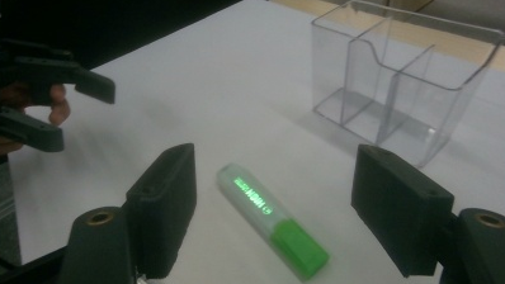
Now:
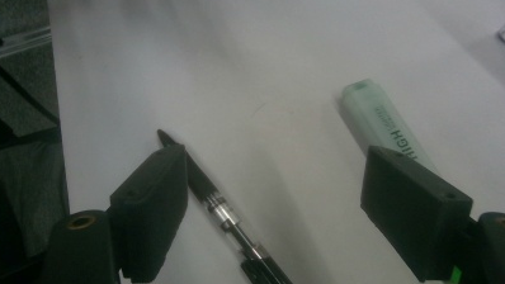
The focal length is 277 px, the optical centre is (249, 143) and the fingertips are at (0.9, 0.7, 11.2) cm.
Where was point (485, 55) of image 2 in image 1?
[309, 124]
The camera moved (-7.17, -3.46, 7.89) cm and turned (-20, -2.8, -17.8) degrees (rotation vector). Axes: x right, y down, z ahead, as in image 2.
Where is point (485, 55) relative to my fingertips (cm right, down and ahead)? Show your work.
Match in image 1: (309, 124)
Lens distortion: small
Corrected for the turn = (309, 124) rotated by (20, 2.8, 17.8) degrees = (348, 45)
Disparity in x = 348 - 485 = -137 px
Pixels from centre = 348 - 249 = 99 px
Depth = (focal length × move right - pixels from centre × move ahead) / disparity = (277 × (-7.17) - 99 × 7.89) / (-137) = (-1986.09 - 781.11) / (-137) = -2767.2 / (-137) = 20.2 cm
Right of the camera ≈ 17.4 cm
Down from the camera ≈ -6.5 cm
Offset = (right, down, depth) - fingertips = (17.4, -6.5, 20.2) - (0.9, 0.7, 11.2) = (16.5, -7.2, 9.0) cm
Between the fingers? no
